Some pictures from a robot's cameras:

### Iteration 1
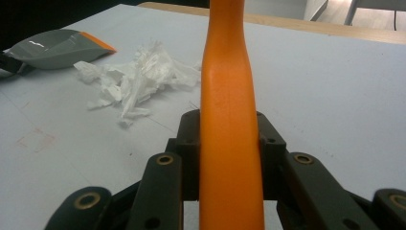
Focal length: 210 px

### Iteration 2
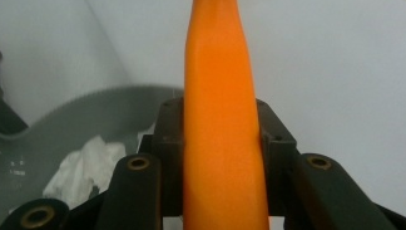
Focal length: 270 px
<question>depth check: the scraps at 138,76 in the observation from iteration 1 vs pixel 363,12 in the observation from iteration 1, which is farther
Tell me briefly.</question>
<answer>Pixel 363,12 in the observation from iteration 1 is more distant.</answer>
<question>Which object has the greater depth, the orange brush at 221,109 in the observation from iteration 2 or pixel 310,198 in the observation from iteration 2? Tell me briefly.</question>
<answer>The more distant is the orange brush at 221,109 in the observation from iteration 2.</answer>
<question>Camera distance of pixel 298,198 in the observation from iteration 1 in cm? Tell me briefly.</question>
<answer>It's 5.9 cm away.</answer>
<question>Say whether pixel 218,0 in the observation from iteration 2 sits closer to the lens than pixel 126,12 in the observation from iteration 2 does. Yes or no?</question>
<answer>yes</answer>
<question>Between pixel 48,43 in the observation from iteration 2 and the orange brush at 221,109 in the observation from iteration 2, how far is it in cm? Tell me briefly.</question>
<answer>approx 22.1 cm</answer>
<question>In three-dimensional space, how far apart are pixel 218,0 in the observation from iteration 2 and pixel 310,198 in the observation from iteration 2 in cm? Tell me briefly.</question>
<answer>Best guess: 7.6 cm.</answer>
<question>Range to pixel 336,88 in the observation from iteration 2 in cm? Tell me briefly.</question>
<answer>I'd say 22.7 cm.</answer>
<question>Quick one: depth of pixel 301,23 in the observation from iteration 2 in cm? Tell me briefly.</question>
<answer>About 26.6 cm.</answer>
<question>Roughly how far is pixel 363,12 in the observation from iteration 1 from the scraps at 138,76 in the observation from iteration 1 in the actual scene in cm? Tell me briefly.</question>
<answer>The distance is about 234.4 cm.</answer>
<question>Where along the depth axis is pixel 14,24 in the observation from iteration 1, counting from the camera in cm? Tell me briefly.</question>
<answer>Somewhere near 49.8 cm.</answer>
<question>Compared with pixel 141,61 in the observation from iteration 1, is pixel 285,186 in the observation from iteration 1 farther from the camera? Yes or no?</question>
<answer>no</answer>
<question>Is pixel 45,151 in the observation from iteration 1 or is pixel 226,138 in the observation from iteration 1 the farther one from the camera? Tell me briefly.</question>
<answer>The farther one is pixel 45,151 in the observation from iteration 1.</answer>
